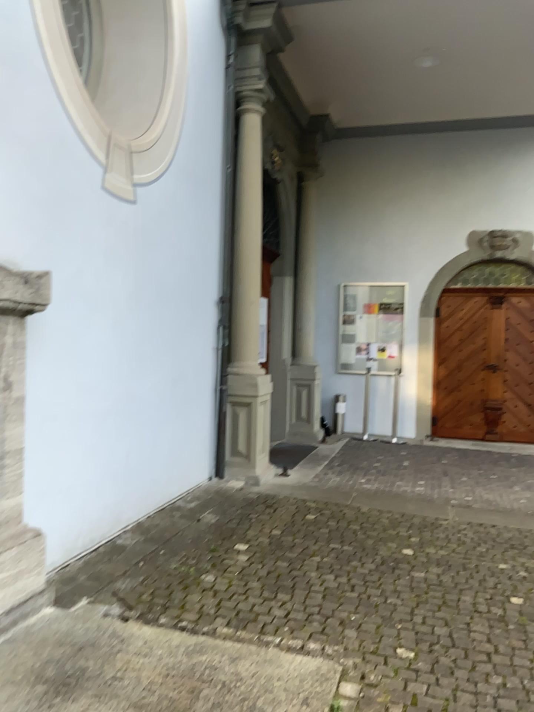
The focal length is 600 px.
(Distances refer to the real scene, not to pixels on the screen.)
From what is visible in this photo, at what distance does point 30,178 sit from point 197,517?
2750mm

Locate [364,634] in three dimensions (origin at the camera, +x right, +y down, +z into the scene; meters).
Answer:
(0.47, 1.37, 2.87)

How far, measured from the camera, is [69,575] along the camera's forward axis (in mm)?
3289

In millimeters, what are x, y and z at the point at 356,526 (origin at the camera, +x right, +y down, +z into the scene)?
(695, 1368, 4613)

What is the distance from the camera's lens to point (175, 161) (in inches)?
187

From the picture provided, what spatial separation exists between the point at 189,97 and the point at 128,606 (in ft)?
12.8

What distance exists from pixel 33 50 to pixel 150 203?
1469mm

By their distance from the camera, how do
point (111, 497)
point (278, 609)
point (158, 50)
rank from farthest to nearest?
point (158, 50), point (111, 497), point (278, 609)

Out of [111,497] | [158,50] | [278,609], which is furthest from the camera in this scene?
[158,50]

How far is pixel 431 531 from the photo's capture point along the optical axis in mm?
4582

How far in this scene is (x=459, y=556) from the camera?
13.4ft

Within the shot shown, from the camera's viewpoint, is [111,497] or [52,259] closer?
[52,259]

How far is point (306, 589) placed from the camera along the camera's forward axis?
11.0 ft

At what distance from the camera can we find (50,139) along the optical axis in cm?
318

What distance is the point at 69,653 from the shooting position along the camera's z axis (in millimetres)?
2504

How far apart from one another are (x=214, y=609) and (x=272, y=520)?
164 cm

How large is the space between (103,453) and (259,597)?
1.36 metres

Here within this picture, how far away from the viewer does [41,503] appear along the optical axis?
3180 mm

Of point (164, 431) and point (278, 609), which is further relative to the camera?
point (164, 431)

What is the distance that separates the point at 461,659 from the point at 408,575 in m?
1.00

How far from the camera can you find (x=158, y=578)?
3381 mm

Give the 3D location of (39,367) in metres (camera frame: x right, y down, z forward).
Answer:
(-1.18, 0.10, 3.12)
